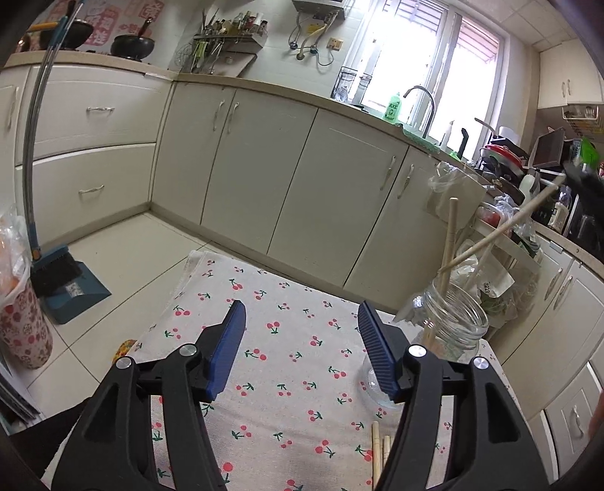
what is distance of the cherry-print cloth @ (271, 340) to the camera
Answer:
The cherry-print cloth @ (271, 340) lies at roughly 20.9 centimetres from the camera.
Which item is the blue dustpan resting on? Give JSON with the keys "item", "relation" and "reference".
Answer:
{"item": "blue dustpan", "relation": "on", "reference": "tiled floor"}
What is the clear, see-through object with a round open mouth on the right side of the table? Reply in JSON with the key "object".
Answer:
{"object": "glass jar"}
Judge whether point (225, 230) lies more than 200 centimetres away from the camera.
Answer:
no
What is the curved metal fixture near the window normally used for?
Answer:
Running water into the sink
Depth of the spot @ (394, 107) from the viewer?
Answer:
The spot @ (394, 107) has a depth from the camera of 114.5 centimetres.
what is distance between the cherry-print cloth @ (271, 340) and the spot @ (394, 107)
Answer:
The distance of the cherry-print cloth @ (271, 340) from the spot @ (394, 107) is about 144.6 centimetres.
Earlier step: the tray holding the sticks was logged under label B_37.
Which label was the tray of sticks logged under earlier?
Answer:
B_37
